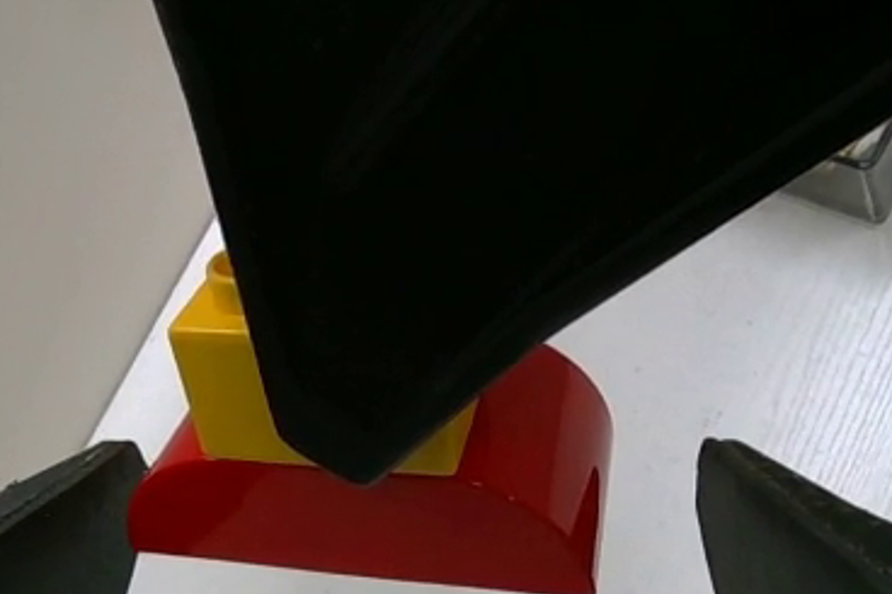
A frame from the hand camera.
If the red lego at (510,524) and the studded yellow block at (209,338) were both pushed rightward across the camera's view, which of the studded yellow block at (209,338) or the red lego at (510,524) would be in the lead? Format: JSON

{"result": "the red lego"}

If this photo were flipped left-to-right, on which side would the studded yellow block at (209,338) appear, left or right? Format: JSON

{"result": "right"}

